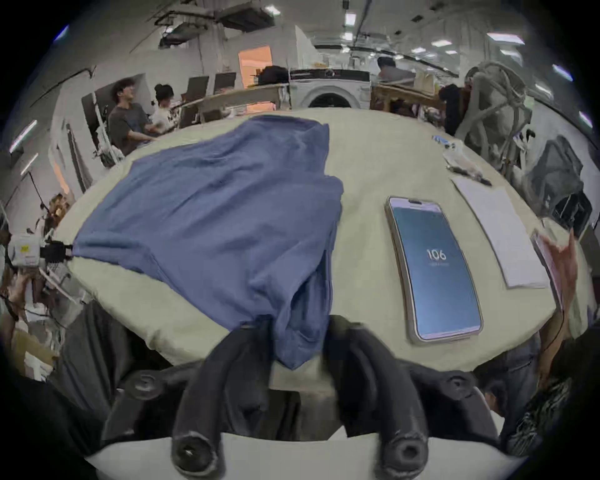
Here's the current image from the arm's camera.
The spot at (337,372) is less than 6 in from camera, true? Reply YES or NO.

YES

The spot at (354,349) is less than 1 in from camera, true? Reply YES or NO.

NO

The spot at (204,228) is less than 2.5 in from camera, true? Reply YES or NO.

NO

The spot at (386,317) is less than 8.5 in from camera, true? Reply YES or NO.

YES

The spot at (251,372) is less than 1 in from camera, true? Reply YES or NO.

NO

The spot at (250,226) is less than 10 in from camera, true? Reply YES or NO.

YES

